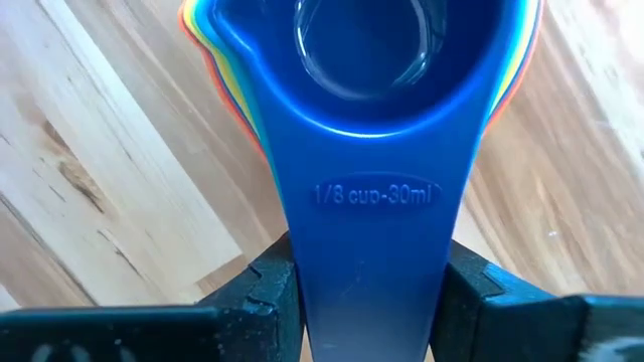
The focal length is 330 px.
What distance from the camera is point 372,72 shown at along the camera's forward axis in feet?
0.258

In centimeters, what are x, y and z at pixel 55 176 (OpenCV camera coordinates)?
(-13.8, -0.3, 16.4)

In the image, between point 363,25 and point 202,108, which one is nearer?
point 363,25

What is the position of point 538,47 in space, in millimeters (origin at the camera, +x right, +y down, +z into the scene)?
(83, -53, 127)

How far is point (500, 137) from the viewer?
0.445ft

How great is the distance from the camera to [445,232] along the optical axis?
2.82 inches

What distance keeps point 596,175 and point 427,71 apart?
0.109m

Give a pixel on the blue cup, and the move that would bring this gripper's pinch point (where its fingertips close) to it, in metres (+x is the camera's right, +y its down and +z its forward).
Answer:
(367, 69), offset (-0.001, -0.046, -0.031)

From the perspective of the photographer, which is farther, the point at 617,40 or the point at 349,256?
the point at 617,40

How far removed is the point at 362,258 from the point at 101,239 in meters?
0.157

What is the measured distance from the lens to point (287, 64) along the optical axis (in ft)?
0.234

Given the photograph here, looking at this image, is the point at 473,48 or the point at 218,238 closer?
the point at 473,48

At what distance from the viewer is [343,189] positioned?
0.069 meters

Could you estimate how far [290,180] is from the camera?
0.070 m

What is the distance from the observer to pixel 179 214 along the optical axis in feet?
0.526

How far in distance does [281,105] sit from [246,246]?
111 mm

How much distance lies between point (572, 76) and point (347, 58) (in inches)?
4.16

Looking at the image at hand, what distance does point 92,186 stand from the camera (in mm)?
162
